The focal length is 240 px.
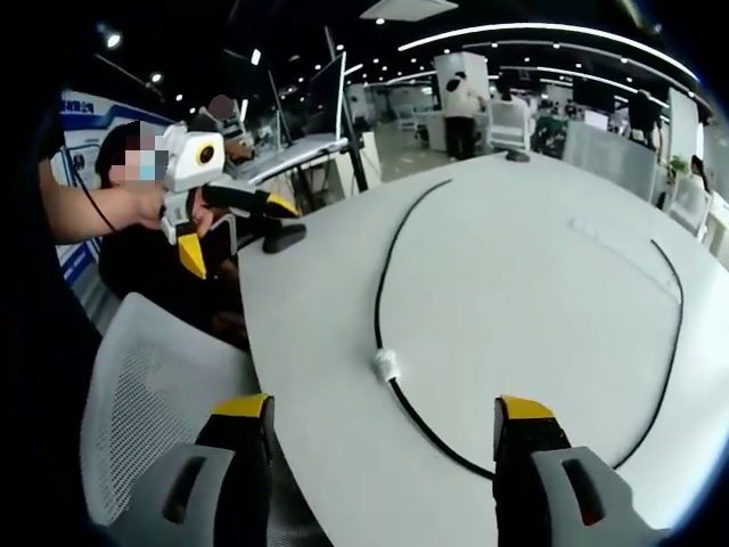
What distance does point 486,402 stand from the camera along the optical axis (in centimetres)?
18.3

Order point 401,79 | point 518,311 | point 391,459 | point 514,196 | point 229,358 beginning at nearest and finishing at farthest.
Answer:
point 391,459
point 518,311
point 229,358
point 514,196
point 401,79

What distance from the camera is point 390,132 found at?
170.45 inches

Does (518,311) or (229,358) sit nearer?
(518,311)

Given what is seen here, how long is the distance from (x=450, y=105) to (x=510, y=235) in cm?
333.2

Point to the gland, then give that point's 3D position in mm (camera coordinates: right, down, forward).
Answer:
[385,365], at (9, 77, 218)

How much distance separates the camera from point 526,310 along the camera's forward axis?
0.25 meters

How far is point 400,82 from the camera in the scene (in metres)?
3.71

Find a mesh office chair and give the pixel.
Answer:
(148,422)

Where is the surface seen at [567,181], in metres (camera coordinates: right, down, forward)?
(0.607, -0.322, 0.530)

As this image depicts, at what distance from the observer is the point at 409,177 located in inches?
25.56

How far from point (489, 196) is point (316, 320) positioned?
1.499ft

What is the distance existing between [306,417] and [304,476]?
6.2cm

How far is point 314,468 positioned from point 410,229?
15.24 inches

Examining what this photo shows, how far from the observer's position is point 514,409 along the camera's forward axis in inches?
2.93

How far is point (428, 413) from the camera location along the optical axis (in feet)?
0.62

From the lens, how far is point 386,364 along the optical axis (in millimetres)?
218

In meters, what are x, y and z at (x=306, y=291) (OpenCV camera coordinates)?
(-0.101, 0.011, 0.347)

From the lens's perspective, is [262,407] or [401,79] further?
[401,79]
